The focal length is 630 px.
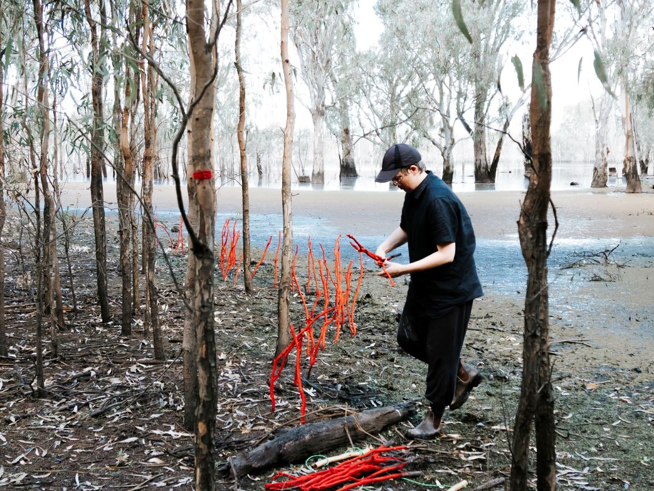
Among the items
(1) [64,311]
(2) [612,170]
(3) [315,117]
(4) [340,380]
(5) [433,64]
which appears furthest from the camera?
(2) [612,170]

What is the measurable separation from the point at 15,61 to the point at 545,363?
5.57 metres

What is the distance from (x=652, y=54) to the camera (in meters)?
22.1

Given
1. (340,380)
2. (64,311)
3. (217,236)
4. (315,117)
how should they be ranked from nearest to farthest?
(340,380) < (64,311) < (217,236) < (315,117)

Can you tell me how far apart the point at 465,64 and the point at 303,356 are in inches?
1028

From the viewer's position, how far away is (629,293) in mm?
7850

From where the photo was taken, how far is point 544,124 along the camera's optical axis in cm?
193

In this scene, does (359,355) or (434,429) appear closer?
(434,429)

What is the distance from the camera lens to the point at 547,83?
1.88m

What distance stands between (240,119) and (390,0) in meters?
27.0

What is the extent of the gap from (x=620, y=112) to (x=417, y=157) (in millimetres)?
28329

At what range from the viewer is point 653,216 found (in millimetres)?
16450

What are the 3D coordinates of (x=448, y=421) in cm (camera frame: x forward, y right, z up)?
(401, 76, -111)

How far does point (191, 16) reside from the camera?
7.29 ft

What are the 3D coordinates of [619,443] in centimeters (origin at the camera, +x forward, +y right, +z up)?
(370, 170, -115)

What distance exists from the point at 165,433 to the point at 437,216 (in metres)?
2.00

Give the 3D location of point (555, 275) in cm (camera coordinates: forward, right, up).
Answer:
(900, 325, -42)

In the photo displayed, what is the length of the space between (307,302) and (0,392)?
3692mm

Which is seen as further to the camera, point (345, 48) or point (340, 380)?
point (345, 48)

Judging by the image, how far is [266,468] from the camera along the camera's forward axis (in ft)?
10.7

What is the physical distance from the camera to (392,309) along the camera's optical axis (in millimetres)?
7030

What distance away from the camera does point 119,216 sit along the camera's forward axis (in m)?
5.25

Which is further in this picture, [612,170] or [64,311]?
[612,170]
